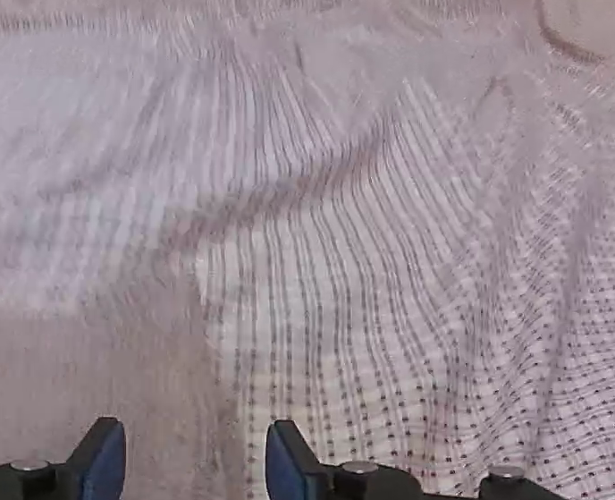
For this image, determine the depth of the point at (557, 154). Reply in plain English.
It's about 0.394 meters away.

From the camera's viewpoint, is the point at (448, 0) closer in than the point at (86, 91)?
no

From the camera, how far is the point at (93, 46)? Reply in plain English.
It's 0.607 meters away.

Camera-to-point at (433, 346) range? Reply in plain English.
The point at (433, 346) sits about 0.253 meters away.

Judging from the image, how far is the point at (589, 263) from the point at (93, 46)? Reply in plain English.
Looks like 0.495 meters.

